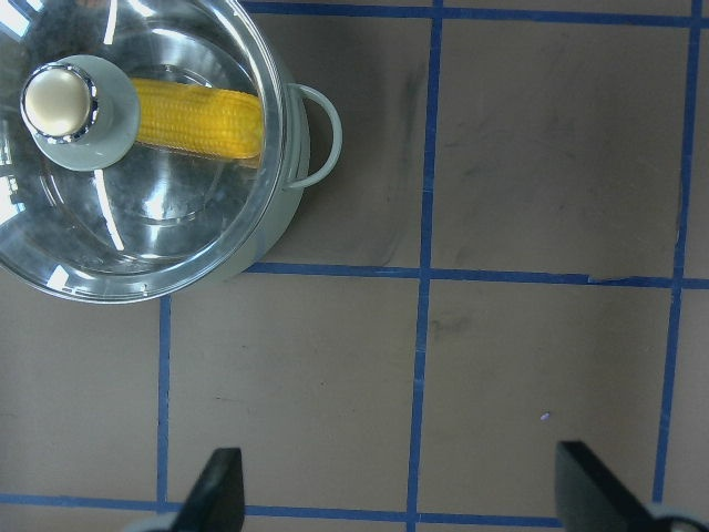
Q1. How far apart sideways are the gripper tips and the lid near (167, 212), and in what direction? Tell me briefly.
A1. Approximately 17.2 centimeters to the left.

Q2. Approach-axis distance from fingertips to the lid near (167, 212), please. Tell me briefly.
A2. Still 27.9 centimeters.

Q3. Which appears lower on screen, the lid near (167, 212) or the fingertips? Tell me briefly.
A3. In the photo, the fingertips appear lower than the lid near (167, 212).

